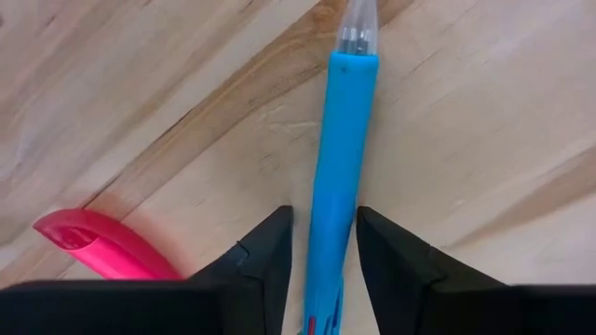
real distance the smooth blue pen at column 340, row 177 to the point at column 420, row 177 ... 1.3 in
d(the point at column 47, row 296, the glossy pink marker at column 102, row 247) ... 2.9 in
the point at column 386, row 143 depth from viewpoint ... 3.7 in
